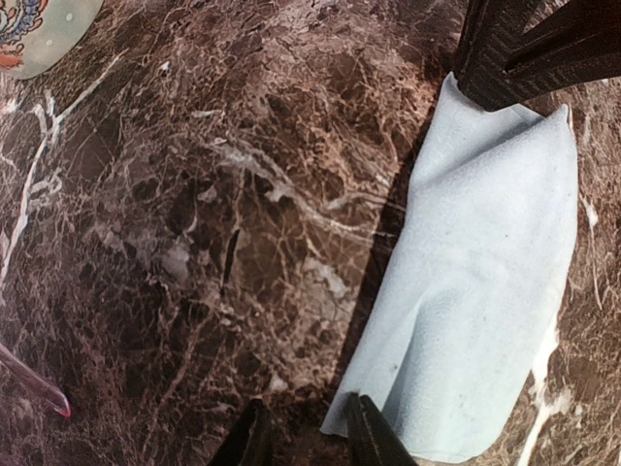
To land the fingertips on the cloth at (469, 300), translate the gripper 5cm right, 3cm up and 2cm forward.
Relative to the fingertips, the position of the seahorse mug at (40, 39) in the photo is higher.
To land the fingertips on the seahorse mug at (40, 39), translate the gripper 12cm left, 13cm up and 7cm forward.
